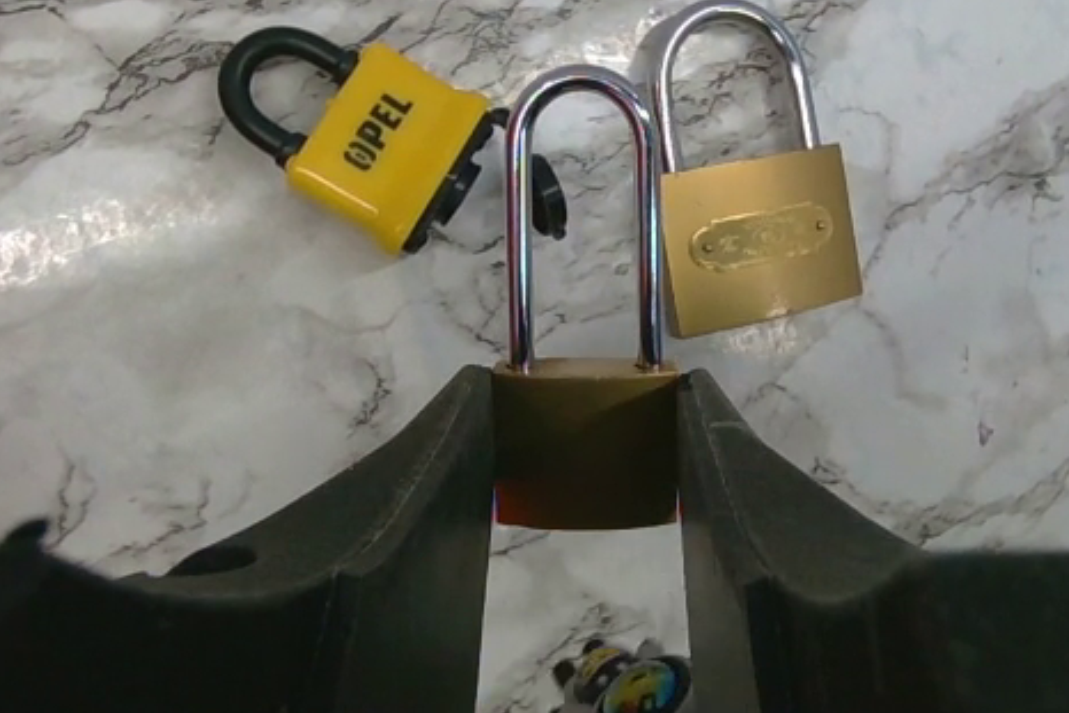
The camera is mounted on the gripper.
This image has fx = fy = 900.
Q: If you tore the picture into two strips with a vertical tear separating the brass padlock @ (760, 230) from the yellow OPEL padlock @ (386, 159), which strip would the yellow OPEL padlock @ (386, 159) be on, the right or left strip?
A: left
Q: Would it be wrong to say the brass padlock @ (760, 230) is in the left half of the picture?
A: yes
